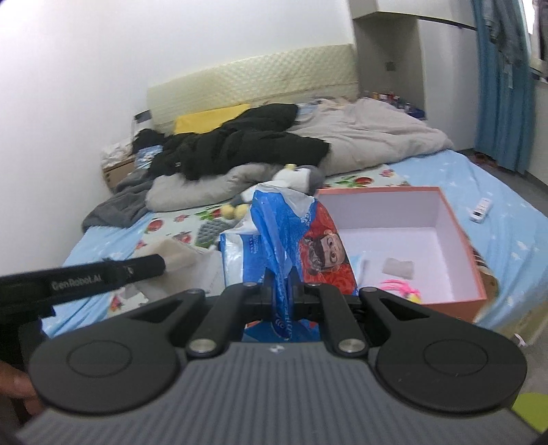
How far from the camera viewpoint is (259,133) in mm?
873

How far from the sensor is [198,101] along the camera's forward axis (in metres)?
1.904

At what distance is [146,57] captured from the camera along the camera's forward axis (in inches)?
67.01

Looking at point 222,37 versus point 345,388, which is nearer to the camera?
point 345,388

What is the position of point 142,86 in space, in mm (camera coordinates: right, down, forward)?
(-1215, -1130, 1837)

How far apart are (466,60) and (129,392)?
101.14 inches

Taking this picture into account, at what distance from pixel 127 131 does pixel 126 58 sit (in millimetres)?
704

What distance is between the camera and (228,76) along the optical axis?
184.6cm

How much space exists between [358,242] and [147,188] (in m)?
0.974

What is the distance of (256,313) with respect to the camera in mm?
102

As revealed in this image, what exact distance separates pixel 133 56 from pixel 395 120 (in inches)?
85.01

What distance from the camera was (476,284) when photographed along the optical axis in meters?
0.284

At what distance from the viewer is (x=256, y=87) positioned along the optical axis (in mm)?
1907

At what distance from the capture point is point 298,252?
6.11 inches

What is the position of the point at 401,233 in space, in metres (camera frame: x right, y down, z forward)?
(0.304, 0.052, 0.576)

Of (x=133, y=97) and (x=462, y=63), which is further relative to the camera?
(x=133, y=97)
